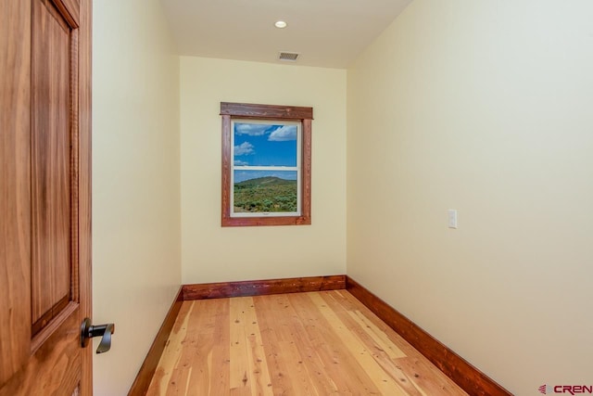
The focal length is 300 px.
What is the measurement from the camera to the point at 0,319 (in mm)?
461

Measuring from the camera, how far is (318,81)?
149 inches

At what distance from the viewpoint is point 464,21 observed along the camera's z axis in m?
1.95

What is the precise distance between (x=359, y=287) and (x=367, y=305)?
10.2 inches

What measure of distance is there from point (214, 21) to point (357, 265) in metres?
2.94

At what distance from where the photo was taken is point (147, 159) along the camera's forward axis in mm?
2029

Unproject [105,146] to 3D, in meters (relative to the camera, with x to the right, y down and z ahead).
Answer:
(-0.84, -0.23, 1.33)

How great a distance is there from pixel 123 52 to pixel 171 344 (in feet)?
7.06

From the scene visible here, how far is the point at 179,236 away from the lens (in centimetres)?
334

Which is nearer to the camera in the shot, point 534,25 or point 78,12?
point 78,12

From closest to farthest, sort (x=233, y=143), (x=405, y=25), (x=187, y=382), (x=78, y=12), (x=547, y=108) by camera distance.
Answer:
(x=78, y=12), (x=547, y=108), (x=187, y=382), (x=405, y=25), (x=233, y=143)

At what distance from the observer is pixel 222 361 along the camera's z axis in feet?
7.36

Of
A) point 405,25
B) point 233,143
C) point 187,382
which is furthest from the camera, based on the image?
point 233,143

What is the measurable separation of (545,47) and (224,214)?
3.07 metres

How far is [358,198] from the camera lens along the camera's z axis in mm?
3531

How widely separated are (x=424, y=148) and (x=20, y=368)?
8.04 feet

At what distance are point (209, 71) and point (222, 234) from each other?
1893 millimetres

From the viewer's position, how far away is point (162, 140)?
8.21 ft

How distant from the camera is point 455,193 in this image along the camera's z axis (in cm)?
204

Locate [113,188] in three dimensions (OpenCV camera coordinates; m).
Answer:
(-0.86, -0.04, 1.42)

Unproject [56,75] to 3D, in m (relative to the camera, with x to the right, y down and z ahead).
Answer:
(-0.54, -0.28, 0.68)

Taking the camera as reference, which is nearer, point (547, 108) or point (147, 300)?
point (547, 108)

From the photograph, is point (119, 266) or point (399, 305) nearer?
point (119, 266)
